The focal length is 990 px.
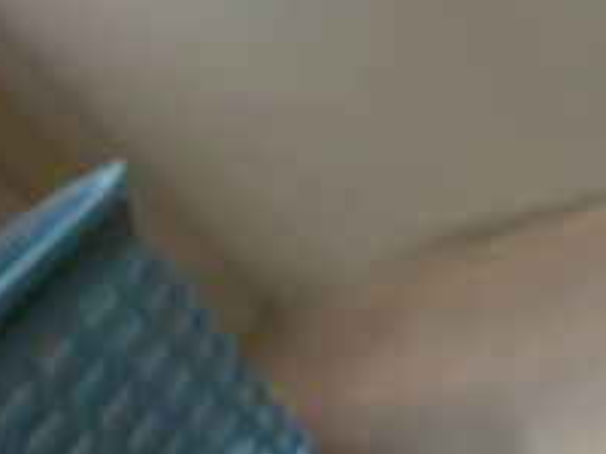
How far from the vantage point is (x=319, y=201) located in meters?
1.029

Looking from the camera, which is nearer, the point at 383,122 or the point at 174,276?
the point at 174,276

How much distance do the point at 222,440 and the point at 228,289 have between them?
1.835 ft

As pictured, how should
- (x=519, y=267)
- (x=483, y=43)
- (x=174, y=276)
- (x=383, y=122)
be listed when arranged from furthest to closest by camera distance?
(x=383, y=122), (x=519, y=267), (x=483, y=43), (x=174, y=276)

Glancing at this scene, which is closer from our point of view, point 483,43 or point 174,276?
point 174,276

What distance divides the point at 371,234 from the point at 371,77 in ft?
0.705

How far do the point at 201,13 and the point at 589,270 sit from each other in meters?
0.422

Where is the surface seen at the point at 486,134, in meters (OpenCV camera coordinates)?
(0.155, -0.079, 0.826)

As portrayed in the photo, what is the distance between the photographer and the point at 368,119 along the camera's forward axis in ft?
2.946

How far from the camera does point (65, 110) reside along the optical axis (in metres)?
1.147

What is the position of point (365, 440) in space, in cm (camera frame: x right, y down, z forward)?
(5.1, 16.8, 78.2)

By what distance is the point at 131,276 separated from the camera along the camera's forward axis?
0.644m

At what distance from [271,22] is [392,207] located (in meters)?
0.213

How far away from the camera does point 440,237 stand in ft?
3.161

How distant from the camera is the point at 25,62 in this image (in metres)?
1.135

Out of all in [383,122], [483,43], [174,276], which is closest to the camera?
[174,276]

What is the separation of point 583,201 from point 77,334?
42.0 cm

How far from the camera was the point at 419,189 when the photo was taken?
0.929 meters

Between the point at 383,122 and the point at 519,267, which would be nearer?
the point at 519,267

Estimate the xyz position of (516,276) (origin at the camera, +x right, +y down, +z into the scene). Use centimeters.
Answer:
(17.9, 4.2, 81.1)

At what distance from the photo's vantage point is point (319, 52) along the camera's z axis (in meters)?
0.872

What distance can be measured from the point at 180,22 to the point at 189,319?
1.239 ft

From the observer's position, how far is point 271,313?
120.3cm
